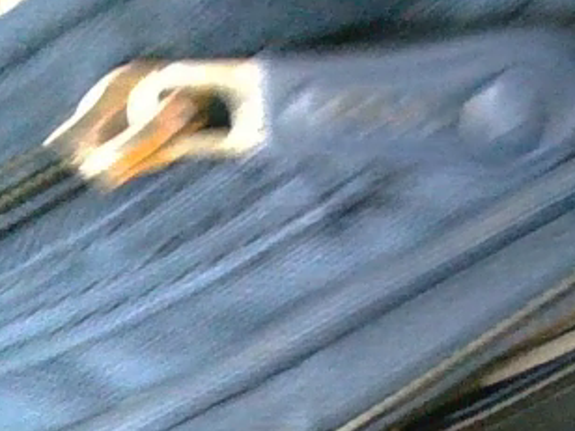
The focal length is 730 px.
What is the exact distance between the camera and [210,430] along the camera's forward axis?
0.275ft

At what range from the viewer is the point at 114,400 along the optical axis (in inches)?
3.44

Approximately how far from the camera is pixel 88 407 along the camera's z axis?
89mm

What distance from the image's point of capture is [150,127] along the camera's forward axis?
0.074 meters

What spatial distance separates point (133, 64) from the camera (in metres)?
0.075

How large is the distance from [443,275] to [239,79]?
31 mm

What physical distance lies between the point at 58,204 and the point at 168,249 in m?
0.013

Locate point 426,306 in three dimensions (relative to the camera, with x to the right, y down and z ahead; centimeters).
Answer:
(1.6, 1.0, 8.1)

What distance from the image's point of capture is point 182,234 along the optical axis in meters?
0.079

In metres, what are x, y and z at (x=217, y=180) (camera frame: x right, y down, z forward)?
(-0.007, -0.004, 0.077)

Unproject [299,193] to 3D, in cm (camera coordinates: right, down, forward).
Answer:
(0.1, -0.2, 7.8)

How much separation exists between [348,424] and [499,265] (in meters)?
0.025

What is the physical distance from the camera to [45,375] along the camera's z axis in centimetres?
9.0

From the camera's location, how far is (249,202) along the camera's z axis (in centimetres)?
7.7

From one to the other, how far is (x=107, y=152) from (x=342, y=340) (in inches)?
1.29

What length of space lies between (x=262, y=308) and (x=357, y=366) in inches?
0.50

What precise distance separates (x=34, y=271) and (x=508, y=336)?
54 mm

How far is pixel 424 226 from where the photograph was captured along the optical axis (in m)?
0.081
